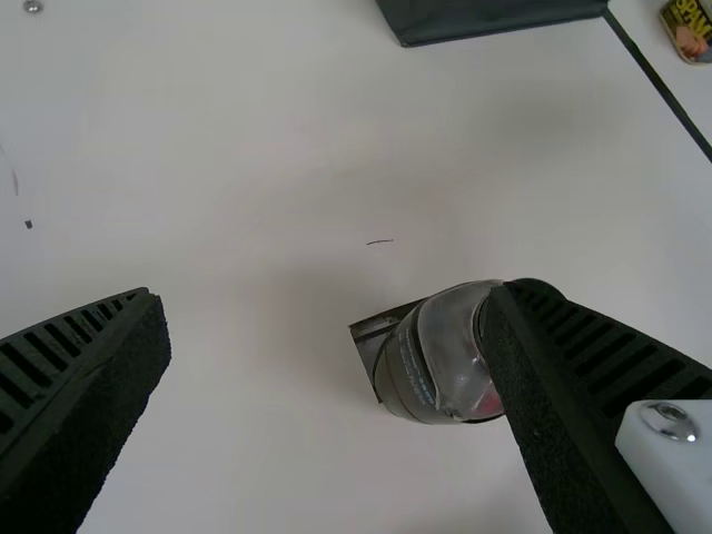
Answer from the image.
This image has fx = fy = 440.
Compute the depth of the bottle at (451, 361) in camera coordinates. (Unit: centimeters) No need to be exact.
approx. 20 centimeters
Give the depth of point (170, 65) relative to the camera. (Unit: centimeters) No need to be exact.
approx. 37 centimeters
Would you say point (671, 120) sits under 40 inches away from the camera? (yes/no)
yes
